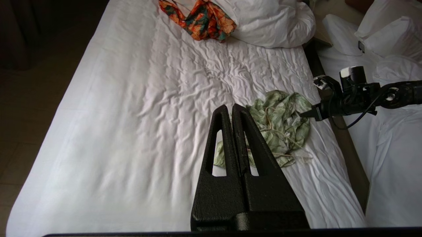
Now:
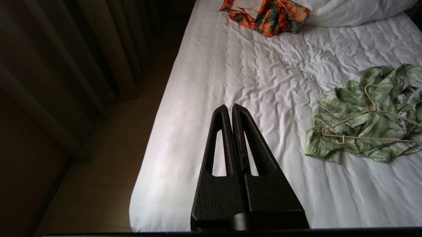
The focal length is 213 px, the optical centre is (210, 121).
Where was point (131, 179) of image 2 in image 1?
[12, 172]
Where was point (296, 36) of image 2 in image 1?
[221, 45]
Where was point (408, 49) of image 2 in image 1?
[299, 78]
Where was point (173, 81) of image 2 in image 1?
[84, 68]
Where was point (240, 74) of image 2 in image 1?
[163, 75]
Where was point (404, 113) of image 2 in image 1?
[288, 133]
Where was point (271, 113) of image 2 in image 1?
[188, 121]
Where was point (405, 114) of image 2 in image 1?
[289, 134]
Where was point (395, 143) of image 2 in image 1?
[280, 157]
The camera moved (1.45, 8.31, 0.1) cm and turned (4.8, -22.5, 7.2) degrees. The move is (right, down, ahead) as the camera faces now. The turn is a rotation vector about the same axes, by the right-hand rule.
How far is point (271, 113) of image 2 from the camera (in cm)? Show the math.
In image 1: (188, 121)
Lens distortion: small
Corrected for the turn = (188, 121) rotated by (-4.8, 22.5, -7.2) degrees = (275, 137)
Parallax in y = 137 - 113 = 24 px
Pixels from centre = 137 - 121 = 16 px
Depth = (focal length * move down - pixels from centre * move ahead) / parallax = (213 * 8.31 - 16 * 0.1) / 24 = (1770.03 - 1.6) / 24 = 1768.43 / 24 = 73.7 cm
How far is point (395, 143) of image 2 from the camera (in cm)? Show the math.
In image 1: (280, 157)
Lens distortion: small
Corrected for the turn = (280, 157) rotated by (-4.8, 22.5, -7.2) degrees = (403, 170)
Parallax in y = 170 - 143 = 27 px
Pixels from centre = 170 - 121 = 49 px
Depth = (focal length * move down - pixels from centre * move ahead) / parallax = (213 * 8.31 - 49 * 0.1) / 27 = (1770.03 - 4.9) / 27 = 1765.13 / 27 = 65.4 cm
